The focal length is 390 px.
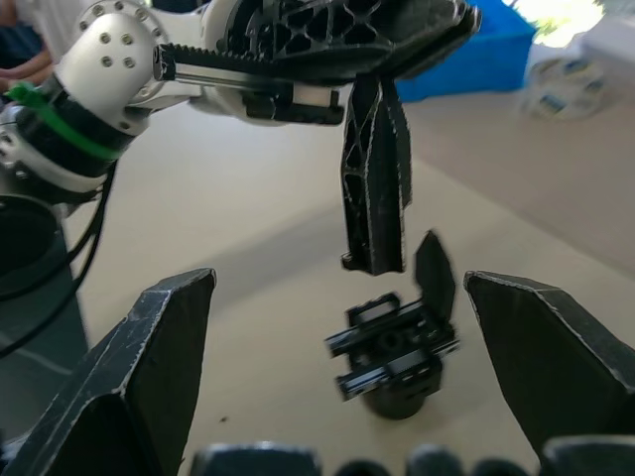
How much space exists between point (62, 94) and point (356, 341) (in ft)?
0.708

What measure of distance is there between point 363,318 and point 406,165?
134 millimetres

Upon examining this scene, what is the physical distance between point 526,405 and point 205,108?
0.224 meters

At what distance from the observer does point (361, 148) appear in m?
0.118

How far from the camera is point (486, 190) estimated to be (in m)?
0.399

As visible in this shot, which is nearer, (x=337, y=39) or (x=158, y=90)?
(x=337, y=39)

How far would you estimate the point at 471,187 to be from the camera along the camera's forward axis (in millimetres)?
407

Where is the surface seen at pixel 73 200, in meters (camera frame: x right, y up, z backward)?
(-0.161, 0.023, -0.253)

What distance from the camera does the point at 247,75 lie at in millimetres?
154

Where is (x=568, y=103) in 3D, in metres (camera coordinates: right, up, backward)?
(0.282, 0.151, -0.438)

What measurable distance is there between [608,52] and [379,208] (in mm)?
542

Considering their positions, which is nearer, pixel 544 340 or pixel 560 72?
pixel 544 340

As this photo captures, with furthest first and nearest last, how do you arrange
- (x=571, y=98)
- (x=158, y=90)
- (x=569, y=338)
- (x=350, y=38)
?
(x=571, y=98), (x=158, y=90), (x=350, y=38), (x=569, y=338)

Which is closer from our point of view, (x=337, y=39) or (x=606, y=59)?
(x=337, y=39)

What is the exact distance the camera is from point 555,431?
0.071m

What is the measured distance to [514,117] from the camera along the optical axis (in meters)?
0.488

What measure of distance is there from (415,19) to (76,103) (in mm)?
200

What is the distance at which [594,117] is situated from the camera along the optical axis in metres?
0.461

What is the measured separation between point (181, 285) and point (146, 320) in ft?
0.046

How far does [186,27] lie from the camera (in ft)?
0.685

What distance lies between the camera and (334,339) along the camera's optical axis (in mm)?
226

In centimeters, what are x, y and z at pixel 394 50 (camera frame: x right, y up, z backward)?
(2.0, 5.0, -10.4)

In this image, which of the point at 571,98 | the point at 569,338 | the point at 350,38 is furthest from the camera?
the point at 571,98
